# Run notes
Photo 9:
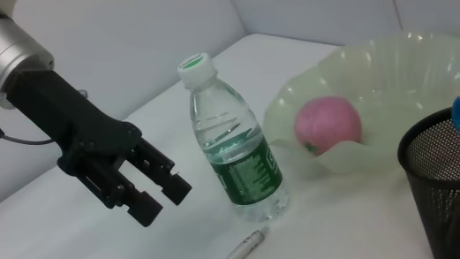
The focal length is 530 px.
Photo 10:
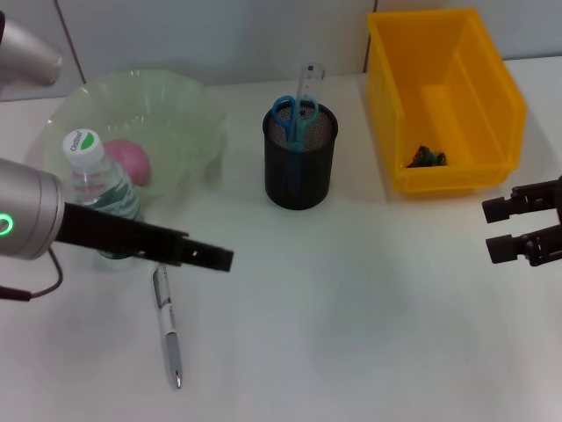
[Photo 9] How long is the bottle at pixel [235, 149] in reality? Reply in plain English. 0.183 m, roughly.
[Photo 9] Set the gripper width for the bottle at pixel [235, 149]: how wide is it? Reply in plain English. Somewhere near 0.059 m.
